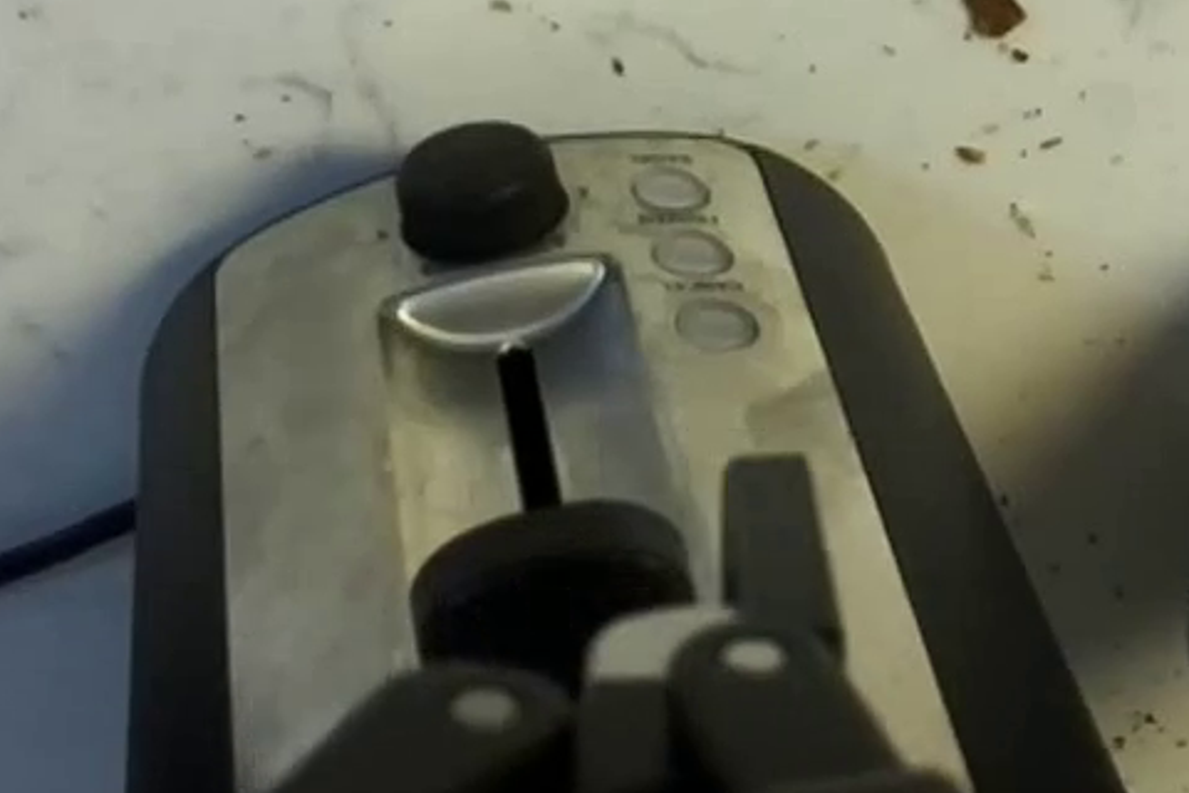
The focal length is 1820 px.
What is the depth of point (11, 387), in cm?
36.4
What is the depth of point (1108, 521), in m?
0.451
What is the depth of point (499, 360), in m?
0.304
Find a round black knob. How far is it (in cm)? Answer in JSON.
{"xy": [474, 184], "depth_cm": 30.4}
